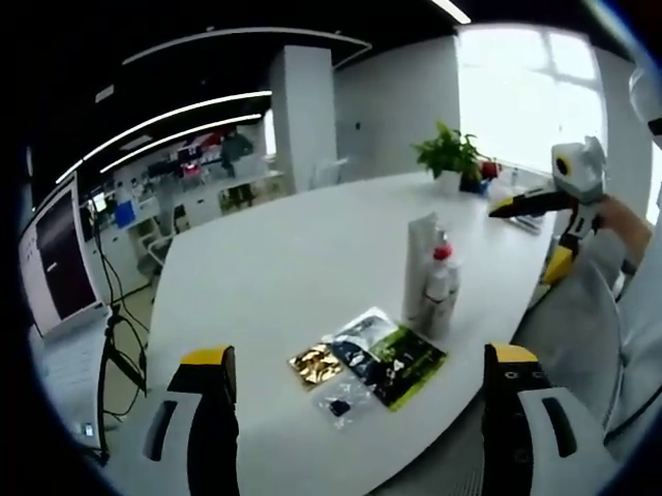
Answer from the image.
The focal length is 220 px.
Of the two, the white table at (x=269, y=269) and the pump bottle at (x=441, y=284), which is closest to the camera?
Weighing the white table at (x=269, y=269) against the pump bottle at (x=441, y=284) for camera distance, the nearer is the pump bottle.
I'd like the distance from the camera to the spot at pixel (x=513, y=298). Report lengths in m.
In this image, the depth of the spot at pixel (x=513, y=298) is roughly 0.360 metres.
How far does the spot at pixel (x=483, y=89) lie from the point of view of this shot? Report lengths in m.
Judging by eye, the spot at pixel (x=483, y=89) is 1.510 metres from the camera.
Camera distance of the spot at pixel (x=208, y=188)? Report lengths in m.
The image puts the spot at pixel (x=208, y=188) at a depth of 2.167 metres.
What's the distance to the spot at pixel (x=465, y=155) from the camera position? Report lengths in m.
Seen from the camera, the spot at pixel (x=465, y=155) lies at a depth of 0.911 metres.
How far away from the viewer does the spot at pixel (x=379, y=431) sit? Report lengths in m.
The range from the camera to the spot at pixel (x=379, y=431) is 0.195 metres.
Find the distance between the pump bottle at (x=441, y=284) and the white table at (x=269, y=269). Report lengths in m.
The Euclidean distance from the pump bottle at (x=441, y=284) to the white table at (x=269, y=269) measures 0.416 metres.
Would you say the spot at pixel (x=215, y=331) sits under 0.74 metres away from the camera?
Yes.
